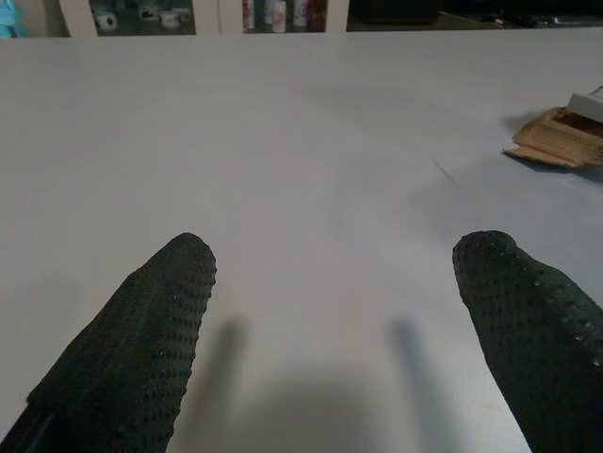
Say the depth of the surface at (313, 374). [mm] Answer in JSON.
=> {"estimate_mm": 147}
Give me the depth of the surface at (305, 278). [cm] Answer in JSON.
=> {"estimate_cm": 18.5}
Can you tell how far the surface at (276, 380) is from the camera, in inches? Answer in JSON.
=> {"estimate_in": 5.7}
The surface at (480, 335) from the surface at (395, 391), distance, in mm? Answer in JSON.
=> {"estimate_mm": 67}
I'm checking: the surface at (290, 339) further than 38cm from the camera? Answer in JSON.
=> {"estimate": false}
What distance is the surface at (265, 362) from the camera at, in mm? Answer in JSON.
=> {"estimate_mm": 150}
